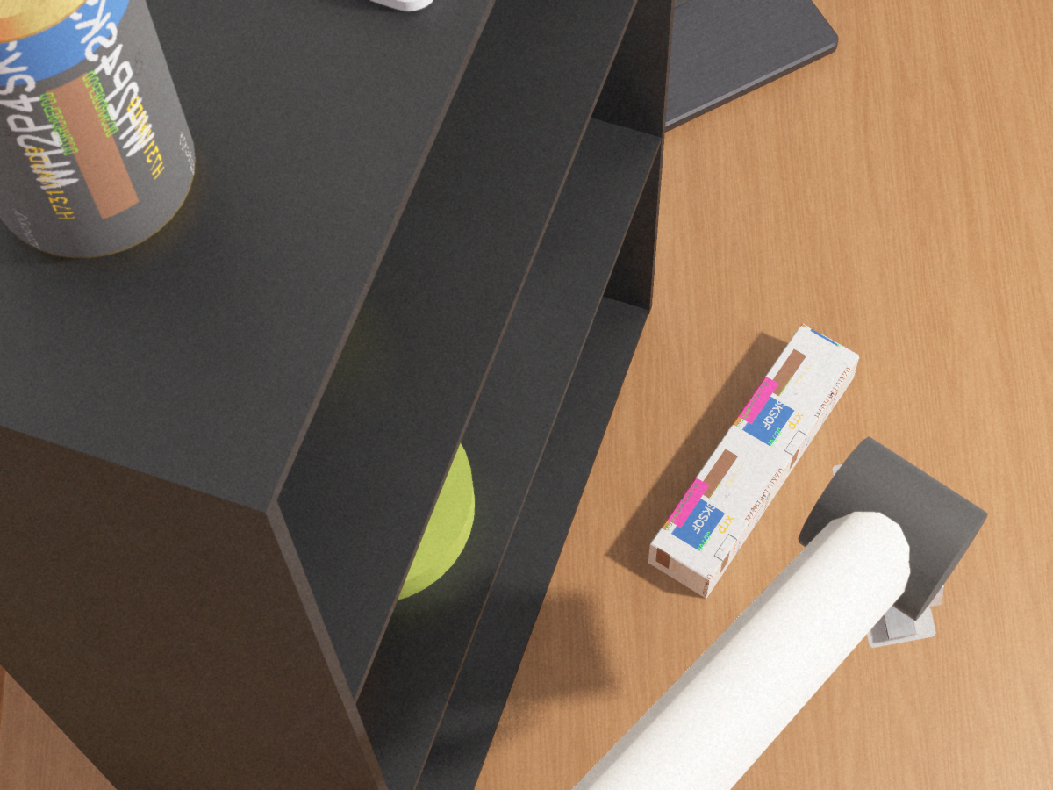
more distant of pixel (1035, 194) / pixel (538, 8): Pixel (1035, 194)
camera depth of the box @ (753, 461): 49.5 inches
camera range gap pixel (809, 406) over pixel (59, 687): 13.6 inches
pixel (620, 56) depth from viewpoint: 42.5 inches
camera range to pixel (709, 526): 48.7 inches
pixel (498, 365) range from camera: 42.4 inches
